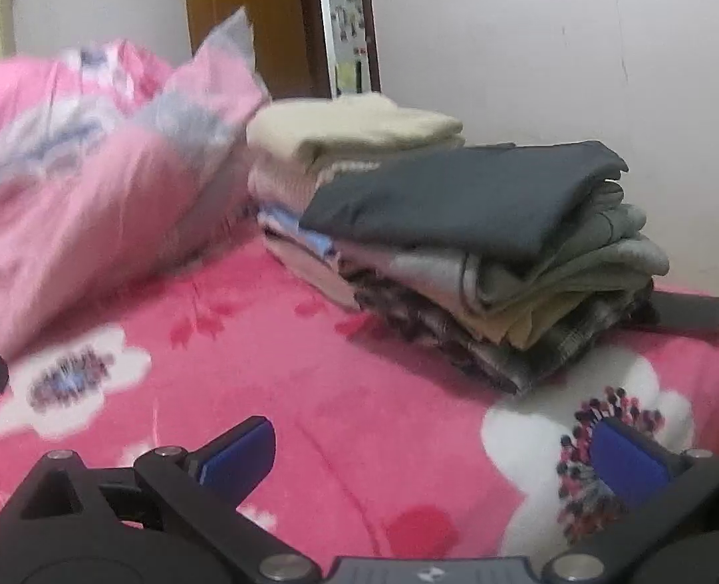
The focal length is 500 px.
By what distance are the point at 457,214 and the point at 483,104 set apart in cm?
142.7

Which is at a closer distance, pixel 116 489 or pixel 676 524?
pixel 676 524

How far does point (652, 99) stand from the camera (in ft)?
3.374

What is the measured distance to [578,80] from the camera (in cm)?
121.2

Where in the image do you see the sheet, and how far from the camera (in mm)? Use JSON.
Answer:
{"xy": [356, 402], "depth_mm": 429}

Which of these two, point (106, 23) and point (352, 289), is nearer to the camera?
point (352, 289)

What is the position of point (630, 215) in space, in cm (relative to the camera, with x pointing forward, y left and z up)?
(38.6, -23.6, 6.9)

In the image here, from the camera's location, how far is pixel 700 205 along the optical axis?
3.311ft

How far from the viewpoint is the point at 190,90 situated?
32.31 inches

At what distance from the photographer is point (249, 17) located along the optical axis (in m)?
2.274

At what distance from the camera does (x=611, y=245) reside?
36.9 cm

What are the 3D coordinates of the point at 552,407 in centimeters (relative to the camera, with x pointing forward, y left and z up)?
(36.8, -15.3, -9.3)

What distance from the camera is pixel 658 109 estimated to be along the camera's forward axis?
3.359ft

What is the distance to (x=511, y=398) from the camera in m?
0.387

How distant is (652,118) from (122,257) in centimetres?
122.4

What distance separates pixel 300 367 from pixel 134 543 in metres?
0.442

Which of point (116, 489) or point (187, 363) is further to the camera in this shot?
point (187, 363)

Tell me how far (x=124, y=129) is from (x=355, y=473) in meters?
0.639
